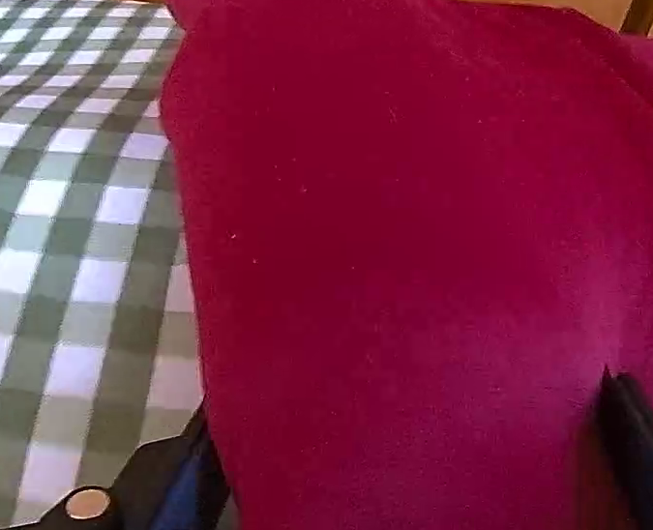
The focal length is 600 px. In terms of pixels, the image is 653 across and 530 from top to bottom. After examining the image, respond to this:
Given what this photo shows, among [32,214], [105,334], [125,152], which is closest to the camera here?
[105,334]

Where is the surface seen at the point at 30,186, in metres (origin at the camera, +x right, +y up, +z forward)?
(-0.094, 0.023, 0.172)

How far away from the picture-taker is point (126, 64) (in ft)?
0.76

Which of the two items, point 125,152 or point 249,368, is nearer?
point 249,368

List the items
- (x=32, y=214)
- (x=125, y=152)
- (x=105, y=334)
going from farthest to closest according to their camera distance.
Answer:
(x=125, y=152), (x=32, y=214), (x=105, y=334)

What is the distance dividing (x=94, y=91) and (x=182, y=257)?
9.7cm

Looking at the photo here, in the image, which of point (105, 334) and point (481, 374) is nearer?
point (481, 374)

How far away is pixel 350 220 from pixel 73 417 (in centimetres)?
7.8

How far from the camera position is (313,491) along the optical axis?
0.285 ft

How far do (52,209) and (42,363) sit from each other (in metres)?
0.05

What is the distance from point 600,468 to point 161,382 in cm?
9.6

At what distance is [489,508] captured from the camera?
89mm

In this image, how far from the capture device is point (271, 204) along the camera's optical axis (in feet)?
0.36

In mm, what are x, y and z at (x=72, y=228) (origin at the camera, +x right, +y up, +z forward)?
(-74, 9, 163)

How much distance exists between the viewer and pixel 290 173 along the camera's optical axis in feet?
0.36

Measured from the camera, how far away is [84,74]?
0.22 meters

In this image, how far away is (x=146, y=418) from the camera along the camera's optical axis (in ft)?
0.42

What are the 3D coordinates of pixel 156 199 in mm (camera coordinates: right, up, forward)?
(-51, 19, 175)

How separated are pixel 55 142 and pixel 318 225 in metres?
0.13

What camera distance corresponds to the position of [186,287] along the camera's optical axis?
0.15 m

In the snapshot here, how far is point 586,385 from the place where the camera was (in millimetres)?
104

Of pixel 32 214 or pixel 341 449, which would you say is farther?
pixel 32 214

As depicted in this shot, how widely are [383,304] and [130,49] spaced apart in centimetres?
20.2
